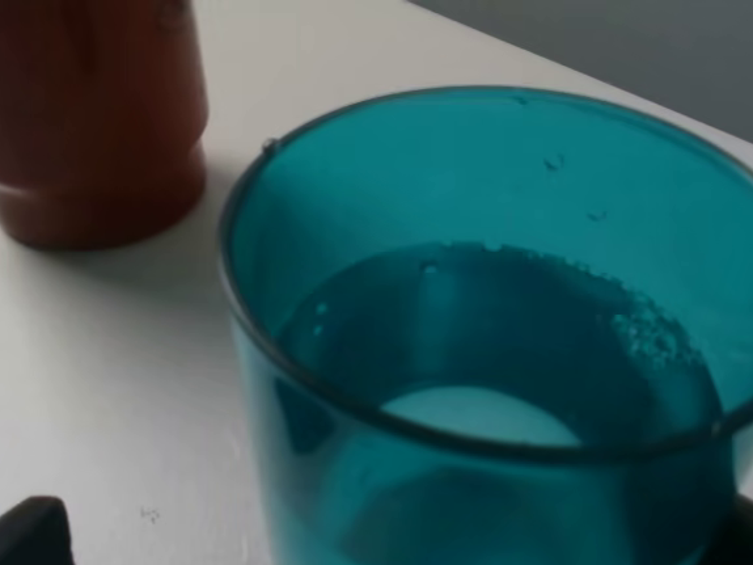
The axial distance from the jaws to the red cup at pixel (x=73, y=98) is 12.6 centimeters.
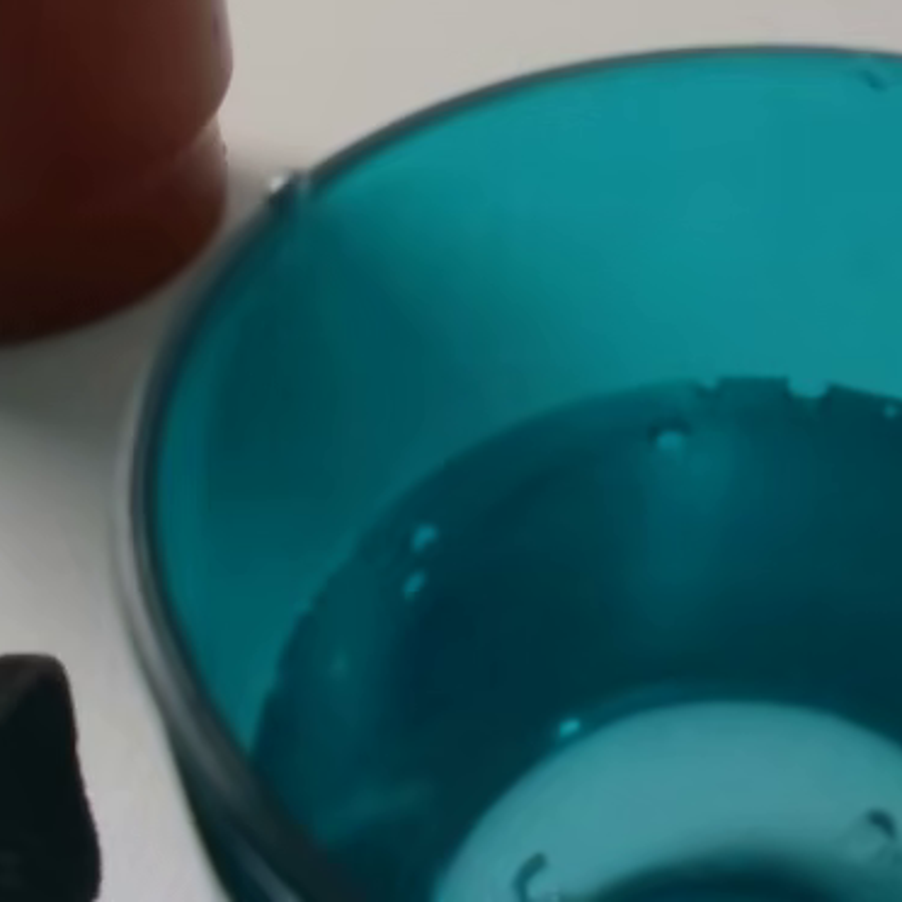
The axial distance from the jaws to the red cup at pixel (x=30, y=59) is 10.3 centimeters.
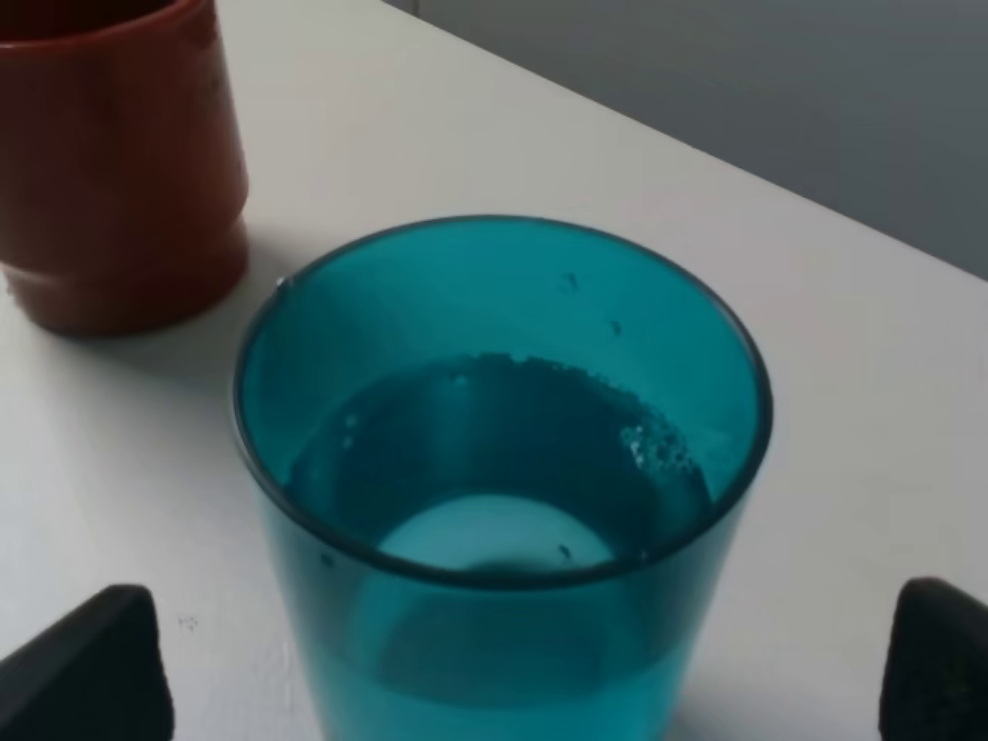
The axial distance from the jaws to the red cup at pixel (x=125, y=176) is 14.7 centimeters.
